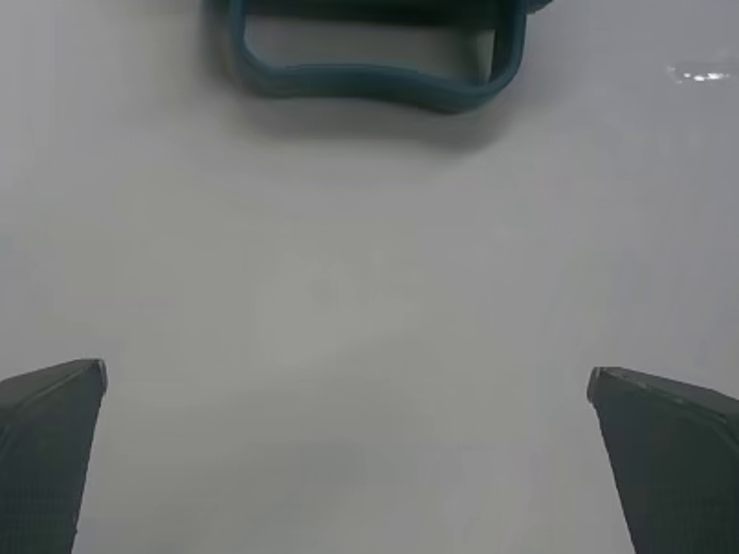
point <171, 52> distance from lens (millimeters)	215
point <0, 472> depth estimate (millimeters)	64
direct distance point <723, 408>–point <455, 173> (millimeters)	134
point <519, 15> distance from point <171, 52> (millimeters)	98
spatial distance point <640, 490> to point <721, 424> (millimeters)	17
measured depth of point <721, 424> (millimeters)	77
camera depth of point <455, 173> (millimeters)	207
